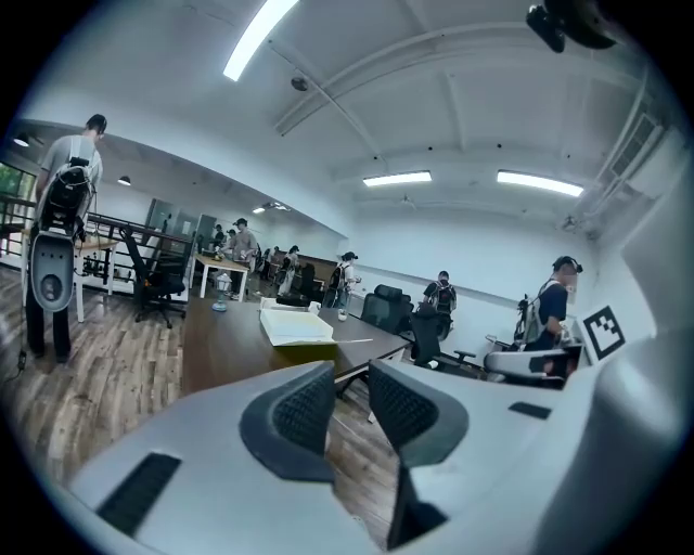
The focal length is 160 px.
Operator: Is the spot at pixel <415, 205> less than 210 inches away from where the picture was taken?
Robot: Yes
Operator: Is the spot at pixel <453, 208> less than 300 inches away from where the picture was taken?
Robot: Yes
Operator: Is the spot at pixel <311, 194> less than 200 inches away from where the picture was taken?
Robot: Yes
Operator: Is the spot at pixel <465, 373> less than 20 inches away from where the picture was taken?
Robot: No
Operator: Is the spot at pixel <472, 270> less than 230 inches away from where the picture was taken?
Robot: Yes
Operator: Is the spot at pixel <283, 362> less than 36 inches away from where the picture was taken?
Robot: Yes
